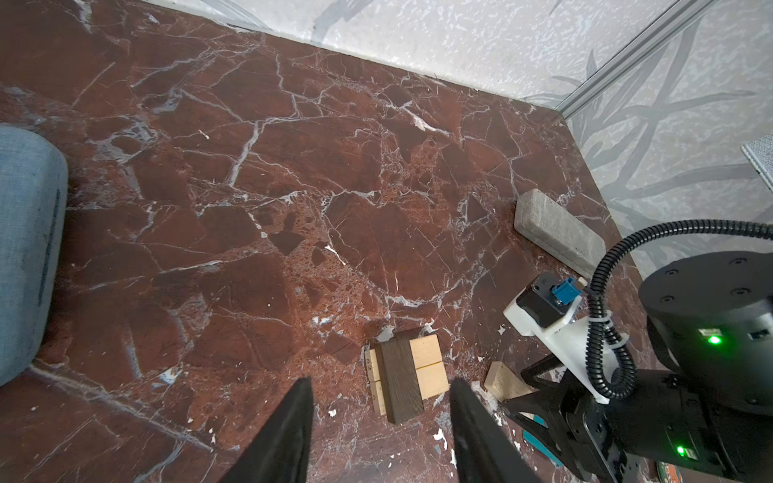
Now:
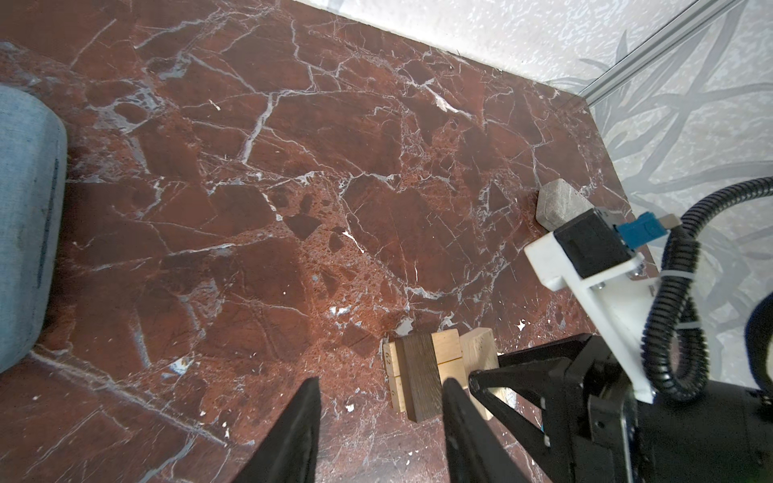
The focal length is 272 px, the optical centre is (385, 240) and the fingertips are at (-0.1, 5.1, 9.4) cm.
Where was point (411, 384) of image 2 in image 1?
[390, 387]
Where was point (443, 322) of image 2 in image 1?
[423, 329]
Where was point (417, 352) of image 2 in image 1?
[395, 357]
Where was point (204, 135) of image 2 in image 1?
[194, 162]
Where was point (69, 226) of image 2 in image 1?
[68, 249]
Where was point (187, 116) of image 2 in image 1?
[178, 146]
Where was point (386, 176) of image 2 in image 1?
[367, 192]
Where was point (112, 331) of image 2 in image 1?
[106, 345]
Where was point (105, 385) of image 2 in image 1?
[98, 396]
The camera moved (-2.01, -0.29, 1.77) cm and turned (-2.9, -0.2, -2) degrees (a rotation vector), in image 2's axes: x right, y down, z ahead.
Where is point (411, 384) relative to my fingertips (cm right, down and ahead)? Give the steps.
Same point in image 1: (390, 387)
Lens distortion: small
Corrected for the turn = (390, 387) rotated by (2.9, 0.2, 2) degrees = (386, 370)
Parallax in x = 386 - 411 = -25 px
Pixels from centre = 386 - 385 = 1 px
Depth = (focal length * move right - pixels from centre * move ahead) / parallax = (272 * (-2.01) - 1 * 1.77) / (-25) = (-546.72 - 1.77) / (-25) = -548.49 / (-25) = 21.9 cm
Right of the camera ~ 2.1 cm
Down from the camera ~ 10.9 cm
Offset = (right, down, depth) - fingertips = (2.1, 10.9, 21.9) - (-0.1, 5.1, 9.4) = (2.2, 5.8, 12.5) cm
If I closed now, would that point be between the fingertips? no
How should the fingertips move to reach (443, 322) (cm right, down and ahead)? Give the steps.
Same point in image 1: (423, 329)
Lens distortion: small
Corrected for the turn = (423, 329) rotated by (2.9, 0.2, 2) degrees = (421, 315)
Parallax in x = 421 - 443 = -22 px
Pixels from centre = 421 - 385 = 36 px
Depth = (focal length * move right - pixels from centre * move ahead) / parallax = (272 * (-2.01) - 36 * 1.77) / (-22) = (-546.72 - 63.72) / (-22) = -610.44 / (-22) = 27.7 cm
Right of the camera ~ 6.0 cm
Down from the camera ~ 7.8 cm
Offset = (right, down, depth) - fingertips = (6.0, 7.8, 27.7) - (-0.1, 5.1, 9.4) = (6.1, 2.7, 18.3) cm
If I closed now, would that point be between the fingertips? no
